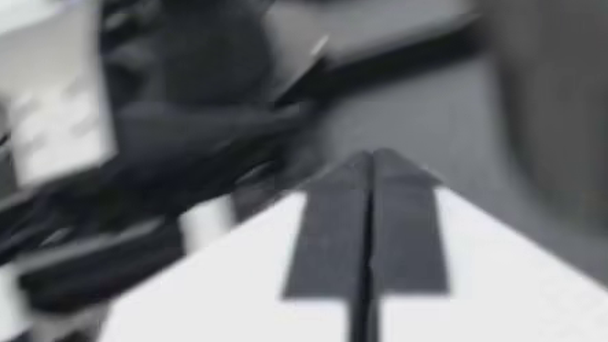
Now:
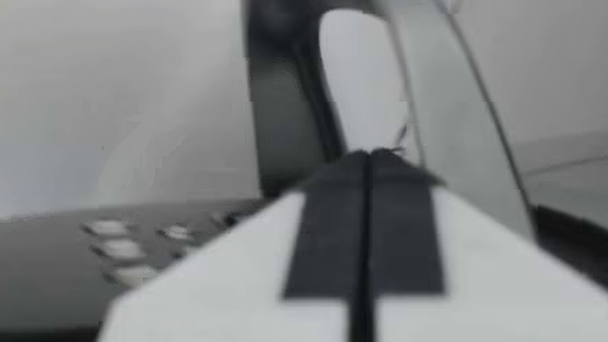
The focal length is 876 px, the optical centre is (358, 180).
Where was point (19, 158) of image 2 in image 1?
out of view
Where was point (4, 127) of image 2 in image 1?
out of view
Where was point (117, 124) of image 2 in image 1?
out of view
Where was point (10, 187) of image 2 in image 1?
out of view
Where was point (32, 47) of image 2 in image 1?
out of view
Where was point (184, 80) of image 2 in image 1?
out of view
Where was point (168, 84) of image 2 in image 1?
out of view
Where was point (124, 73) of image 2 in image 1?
out of view
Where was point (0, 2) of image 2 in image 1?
out of view
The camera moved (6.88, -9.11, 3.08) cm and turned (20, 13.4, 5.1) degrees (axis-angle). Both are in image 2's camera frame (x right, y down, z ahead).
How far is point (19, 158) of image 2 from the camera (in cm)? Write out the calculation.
Same point in image 1: out of view, so can't triangulate
Estimated depth ≈ 85.2 cm
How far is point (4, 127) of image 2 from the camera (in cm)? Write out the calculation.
Same point in image 1: out of view, so can't triangulate
Estimated depth ≈ 84.4 cm
